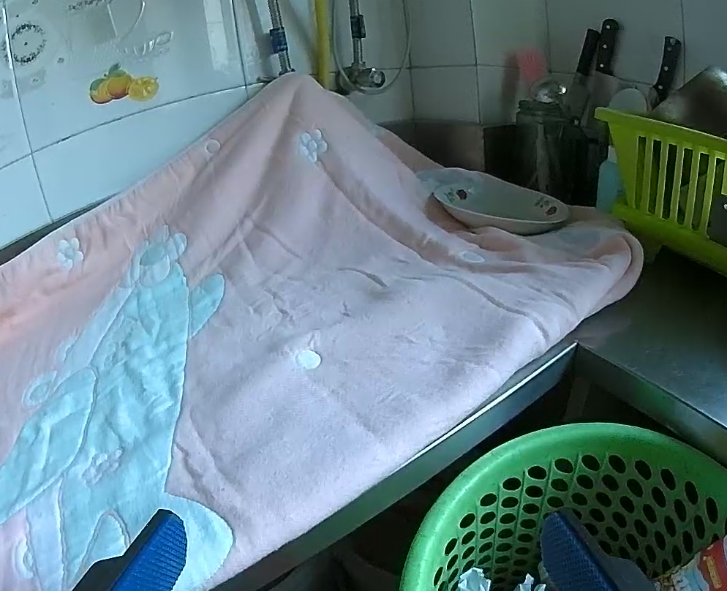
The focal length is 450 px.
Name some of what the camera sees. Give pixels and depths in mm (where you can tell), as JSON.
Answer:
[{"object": "lime dish rack", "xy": [679, 224], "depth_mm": 414}, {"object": "red can", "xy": [723, 570], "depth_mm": 167}, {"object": "pink towel", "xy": [325, 314], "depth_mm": 398}, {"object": "shallow dish", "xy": [500, 208]}, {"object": "green perforated basket", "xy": [595, 461], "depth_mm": 293}]

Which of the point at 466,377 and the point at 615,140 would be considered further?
the point at 615,140

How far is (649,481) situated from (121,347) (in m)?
0.49

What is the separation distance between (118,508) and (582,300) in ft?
1.23

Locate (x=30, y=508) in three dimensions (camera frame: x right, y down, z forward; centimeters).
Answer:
(-22.7, 12.9, 21.6)

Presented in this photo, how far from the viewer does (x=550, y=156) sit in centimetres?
67.3

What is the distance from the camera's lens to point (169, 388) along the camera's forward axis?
12.94 inches

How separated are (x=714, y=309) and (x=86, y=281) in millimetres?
756

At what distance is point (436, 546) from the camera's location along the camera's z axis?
9.05 inches

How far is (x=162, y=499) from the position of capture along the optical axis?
8.62 inches

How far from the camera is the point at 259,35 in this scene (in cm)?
60.5

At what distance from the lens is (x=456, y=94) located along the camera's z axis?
724 mm

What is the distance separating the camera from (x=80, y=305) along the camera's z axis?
1.636ft

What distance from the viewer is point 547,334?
1.051 feet

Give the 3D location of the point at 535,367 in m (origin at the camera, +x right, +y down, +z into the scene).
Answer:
(0.128, 0.050, 0.315)

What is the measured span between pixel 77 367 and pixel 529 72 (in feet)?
2.60

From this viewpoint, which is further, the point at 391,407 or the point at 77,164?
the point at 77,164

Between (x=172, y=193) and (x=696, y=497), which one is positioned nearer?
(x=696, y=497)
